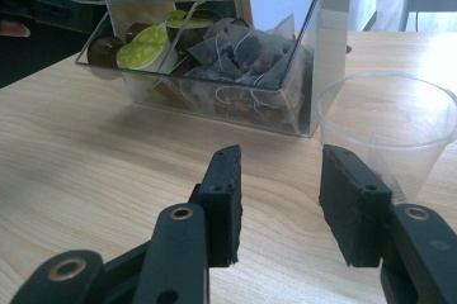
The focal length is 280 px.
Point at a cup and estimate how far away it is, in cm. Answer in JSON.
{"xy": [390, 117], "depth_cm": 16.8}
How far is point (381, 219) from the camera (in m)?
0.073
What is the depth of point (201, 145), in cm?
29.0
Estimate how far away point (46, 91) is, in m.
0.465
